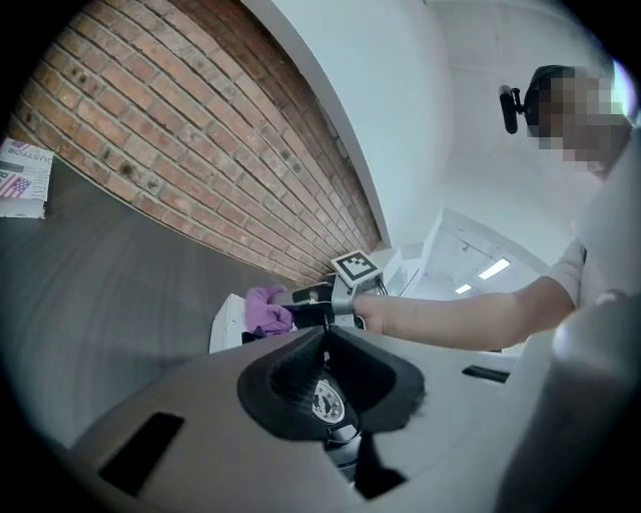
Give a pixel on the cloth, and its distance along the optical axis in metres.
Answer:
[265,312], 0.225 metres

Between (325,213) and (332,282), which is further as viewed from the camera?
(325,213)

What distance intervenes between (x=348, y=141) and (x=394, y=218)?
69.8 cm

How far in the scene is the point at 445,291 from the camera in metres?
3.912

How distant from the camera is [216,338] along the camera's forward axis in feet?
0.605

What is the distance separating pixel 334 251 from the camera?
1.008 m

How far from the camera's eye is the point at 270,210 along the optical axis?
588mm

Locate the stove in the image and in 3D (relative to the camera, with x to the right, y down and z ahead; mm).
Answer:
(226,323), at (-138, 101, 184)

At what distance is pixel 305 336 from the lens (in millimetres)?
92

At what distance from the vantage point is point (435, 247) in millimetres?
3450

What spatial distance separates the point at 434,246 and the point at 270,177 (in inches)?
167.56

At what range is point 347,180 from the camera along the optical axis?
0.771 m

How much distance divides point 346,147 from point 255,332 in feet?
2.407

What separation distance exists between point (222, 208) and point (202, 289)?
29.5cm

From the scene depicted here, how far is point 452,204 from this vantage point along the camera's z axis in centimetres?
124.6

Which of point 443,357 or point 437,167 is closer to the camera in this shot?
point 443,357

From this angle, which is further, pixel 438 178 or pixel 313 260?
pixel 438 178

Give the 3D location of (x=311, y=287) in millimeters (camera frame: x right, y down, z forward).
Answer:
(-18, 54, 235)

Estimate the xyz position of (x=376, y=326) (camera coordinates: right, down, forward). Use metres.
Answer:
(0.075, 0.105, 0.198)
